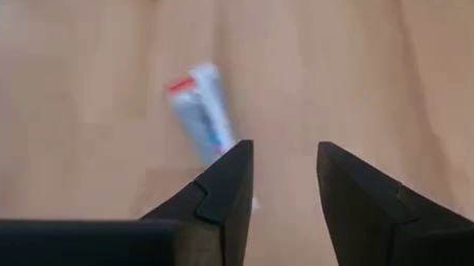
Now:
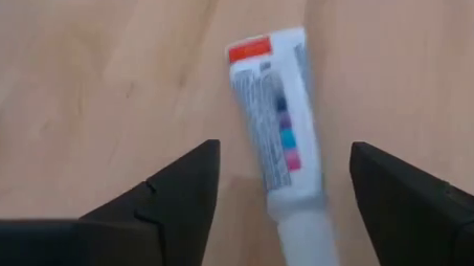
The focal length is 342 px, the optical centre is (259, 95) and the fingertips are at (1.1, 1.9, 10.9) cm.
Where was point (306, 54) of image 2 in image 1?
[220, 82]
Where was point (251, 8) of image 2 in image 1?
[176, 53]
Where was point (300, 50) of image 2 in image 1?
[216, 80]
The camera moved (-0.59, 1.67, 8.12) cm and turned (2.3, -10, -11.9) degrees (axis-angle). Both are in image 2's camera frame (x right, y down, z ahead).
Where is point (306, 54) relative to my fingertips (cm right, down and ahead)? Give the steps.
In image 1: (220, 82)
Lens distortion: small
Corrected for the turn = (220, 82) rotated by (-2.3, 10, 11.9) degrees = (282, 94)
Parallax in y = 94 - 54 = 40 px
Pixels from centre = 94 - 95 = -1 px
Depth = (focal length · move down - pixels from centre · move ahead) / parallax = (342 · 1.67 - (-1) · 8.12) / 40 = (571.14 - (-8.12)) / 40 = 579.26 / 40 = 14.5 cm
Right of the camera = (x - centre x) · depth / focal length = (306 - 259) · 14.5 / 342 = 2.0 cm
Down from the camera = (y - centre y) · depth / focal length = (54 - 95) · 14.5 / 342 = -1.7 cm
From the fingertips = (right, down, depth) - fingertips = (2.0, -1.7, 14.5) - (1.1, 1.9, 10.9) = (0.9, -3.6, 3.6) cm
Between the fingers? no
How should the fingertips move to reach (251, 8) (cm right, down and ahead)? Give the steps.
In image 1: (176, 53)
Lens distortion: small
Corrected for the turn = (176, 53) rotated by (-2.3, 10, 11.9) degrees = (246, 58)
Parallax in y = 58 - 8 = 50 px
Pixels from centre = 58 - 95 = -37 px
Depth = (focal length · move down - pixels from centre · move ahead) / parallax = (342 · 1.67 - (-37) · 8.12) / 50 = (571.14 - (-300.44)) / 50 = 871.58 / 50 = 17.4 cm
Right of the camera = (x - centre x) · depth / focal length = (251 - 259) · 17.4 / 342 = -0.4 cm
Down from the camera = (y - centre y) · depth / focal length = (8 - 95) · 17.4 / 342 = -4.4 cm
From the fingertips = (right, down, depth) - fingertips = (-0.4, -4.4, 17.4) - (1.1, 1.9, 10.9) = (-1.5, -6.3, 6.5) cm
Between the fingers? no
